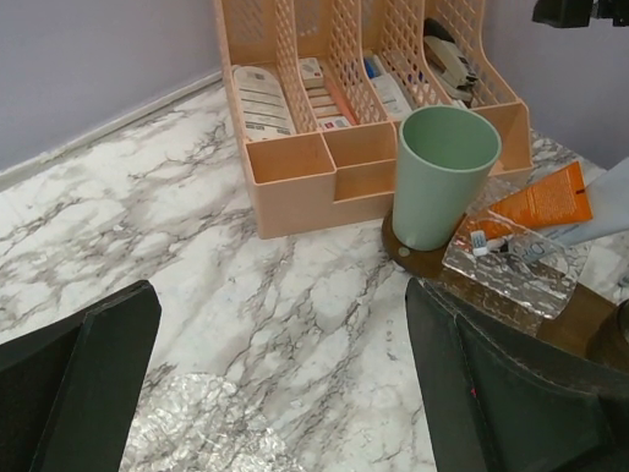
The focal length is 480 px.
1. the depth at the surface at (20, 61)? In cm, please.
53.2 cm
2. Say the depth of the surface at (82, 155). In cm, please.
60.5 cm
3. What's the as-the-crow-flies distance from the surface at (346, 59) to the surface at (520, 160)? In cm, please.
26.0 cm
